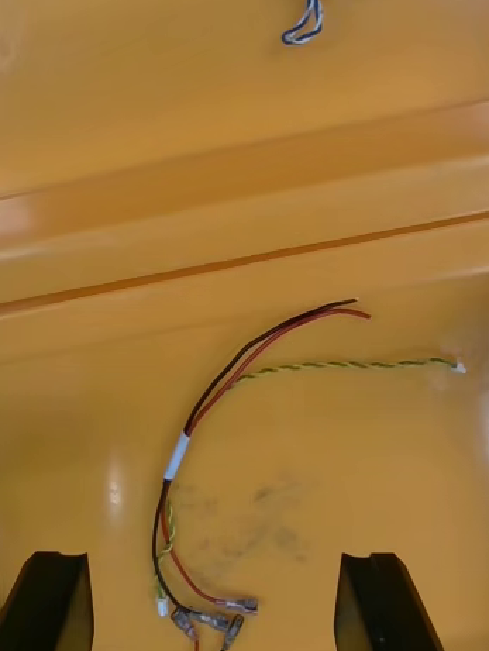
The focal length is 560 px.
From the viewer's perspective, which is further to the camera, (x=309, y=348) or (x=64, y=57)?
(x=309, y=348)

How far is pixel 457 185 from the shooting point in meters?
0.137

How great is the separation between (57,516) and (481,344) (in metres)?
0.200

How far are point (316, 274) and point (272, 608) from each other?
20.8 centimetres

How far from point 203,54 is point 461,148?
0.290 ft

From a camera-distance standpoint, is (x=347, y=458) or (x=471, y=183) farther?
(x=347, y=458)

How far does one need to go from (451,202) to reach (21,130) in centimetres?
14.1

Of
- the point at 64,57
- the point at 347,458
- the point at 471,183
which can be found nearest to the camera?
the point at 471,183

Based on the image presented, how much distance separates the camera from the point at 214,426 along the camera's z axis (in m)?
0.239

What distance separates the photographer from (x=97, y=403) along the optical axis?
232mm

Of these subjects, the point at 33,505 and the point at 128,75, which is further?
the point at 33,505

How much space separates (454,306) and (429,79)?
8.5 centimetres

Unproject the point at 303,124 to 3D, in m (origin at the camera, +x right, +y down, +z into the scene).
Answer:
(0.020, -0.069, 0.189)

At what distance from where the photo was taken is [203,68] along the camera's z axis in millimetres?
180

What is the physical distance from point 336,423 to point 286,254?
0.117m

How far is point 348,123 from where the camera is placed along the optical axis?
0.190 metres

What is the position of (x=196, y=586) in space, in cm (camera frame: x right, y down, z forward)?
(-2.3, 12.7, 27.3)

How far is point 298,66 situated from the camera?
0.182 meters

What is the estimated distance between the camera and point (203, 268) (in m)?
0.144

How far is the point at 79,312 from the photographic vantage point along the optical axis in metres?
0.146

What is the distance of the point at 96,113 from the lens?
0.184 metres

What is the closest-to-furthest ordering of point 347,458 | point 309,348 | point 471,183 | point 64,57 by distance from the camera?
point 471,183
point 64,57
point 309,348
point 347,458

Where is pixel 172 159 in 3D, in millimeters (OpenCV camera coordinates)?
(-25, -58, 192)
